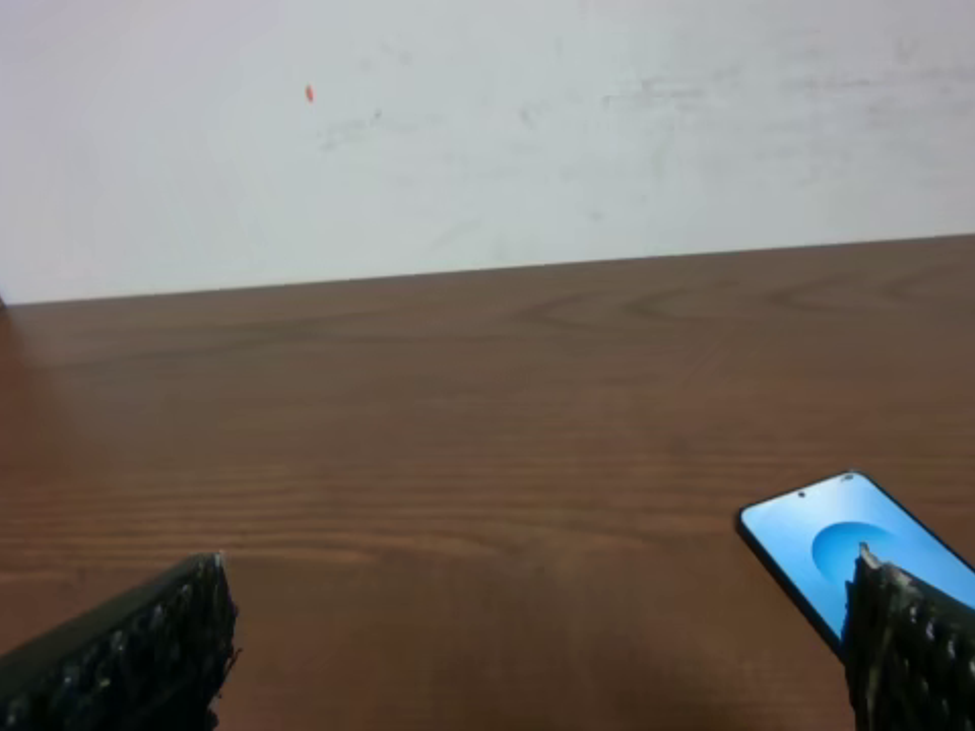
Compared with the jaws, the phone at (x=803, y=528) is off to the right.
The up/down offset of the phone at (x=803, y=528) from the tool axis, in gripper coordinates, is 12.7 centimetres down.
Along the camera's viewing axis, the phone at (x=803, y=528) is 30.1 centimetres out.
